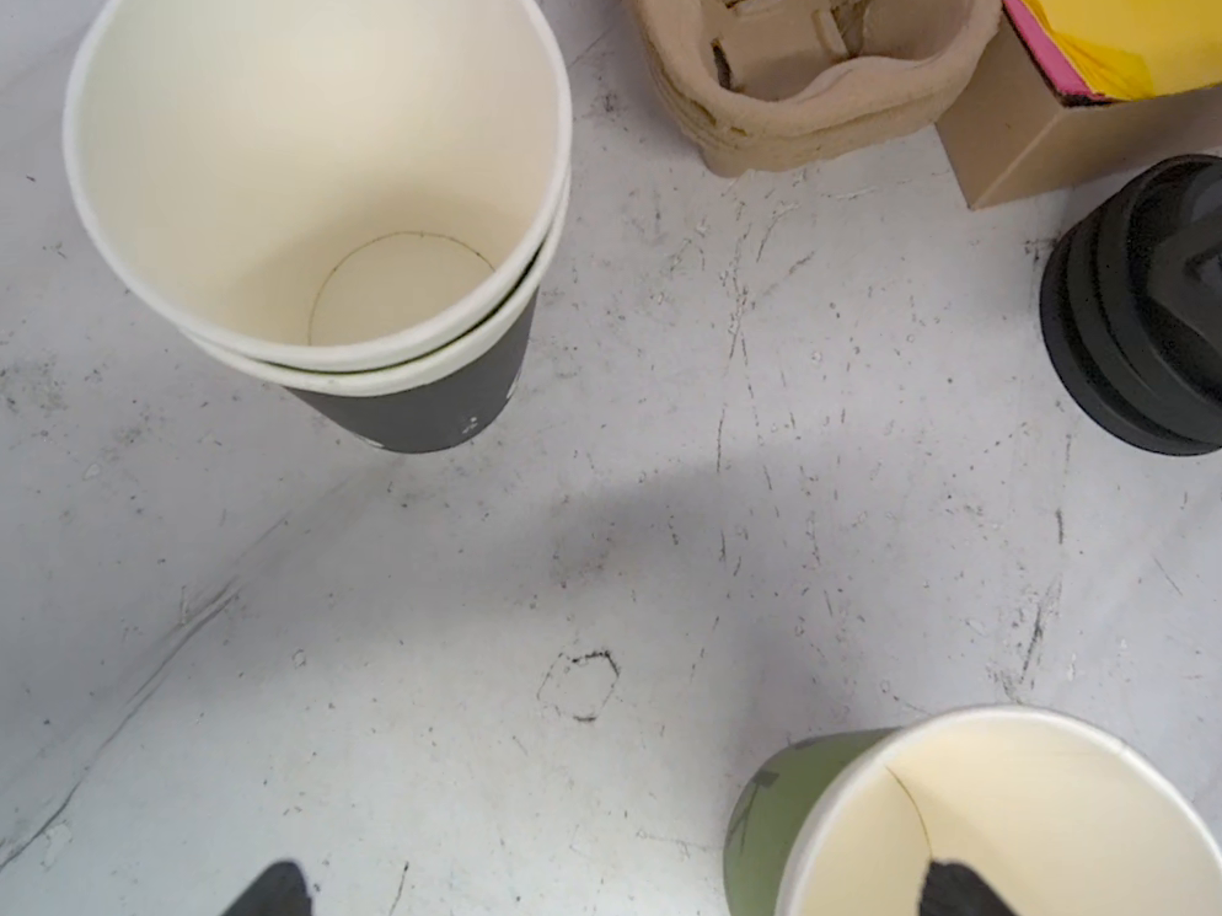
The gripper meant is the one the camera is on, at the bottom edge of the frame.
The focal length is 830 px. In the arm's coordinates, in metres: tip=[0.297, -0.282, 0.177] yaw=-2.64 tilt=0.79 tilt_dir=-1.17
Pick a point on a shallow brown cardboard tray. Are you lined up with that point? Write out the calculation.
Shallow brown cardboard tray: at (1030, 143)
Where the gripper would land if it went straight down: (575, 800)
Gap right in the picture ≈ 0.140 m
Gap up in the picture ≈ 0.186 m
Picture right, in the arm's axes = (cos(yaw), sin(yaw)) = (cos(-2.64), sin(-2.64)) = (-0.877, -0.481)
Picture up, in the arm's axes = (-sin(yaw), cos(yaw)) = (0.481, -0.877)
Move = gap right · picture right + gap up · picture up = 0.140 · (-0.877, -0.481) + 0.186 · (0.481, -0.877) = (-0.033, -0.230) m
New position = tip + move = (0.297, -0.282) + (-0.033, -0.230) = (0.264, -0.512) m
Length of the move = √((-0.033)² + (-0.230)²) = 0.232 m
Lined up (within 0.02 m)? 0.232 ≥ 0.02, so no
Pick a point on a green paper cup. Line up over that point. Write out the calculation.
Green paper cup: at (1087, 871)
Where the gripper would land if it went straight down: (575, 800)
Gap right in the picture ≈ 0.108 m
Gap up in the picture ≈ -0.008 m
Picture right, in the arm's axes = (cos(yaw), sin(yaw)) = (cos(-2.64), sin(-2.64)) = (-0.877, -0.481)
Picture up, in the arm's axes = (-sin(yaw), cos(yaw)) = (0.481, -0.877)
Move = gap right · picture right + gap up · picture up = 0.108 · (-0.877, -0.481) + (-0.008) · (0.481, -0.877) = (-0.099, -0.045) m
New position = tip + move = (0.297, -0.282) + (-0.099, -0.045) = (0.198, -0.327) m
Length of the move = √((-0.099)² + (-0.045)²) = 0.109 m
Lined up to begin with (within 0.02 m)? 0.109 ≥ 0.02, so no
